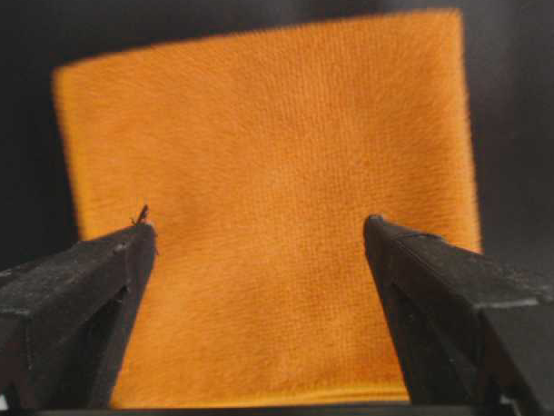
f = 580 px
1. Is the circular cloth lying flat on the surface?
It lies flat, but is four-sided, not circular.
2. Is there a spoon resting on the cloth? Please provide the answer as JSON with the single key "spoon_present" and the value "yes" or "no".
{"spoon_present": "no"}
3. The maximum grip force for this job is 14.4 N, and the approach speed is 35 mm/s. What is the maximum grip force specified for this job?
The maximum grip force is 14.4 N.
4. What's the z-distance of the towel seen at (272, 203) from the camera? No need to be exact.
around 8 inches
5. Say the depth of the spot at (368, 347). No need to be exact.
around 8 inches
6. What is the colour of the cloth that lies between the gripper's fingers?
The cloth is orange.
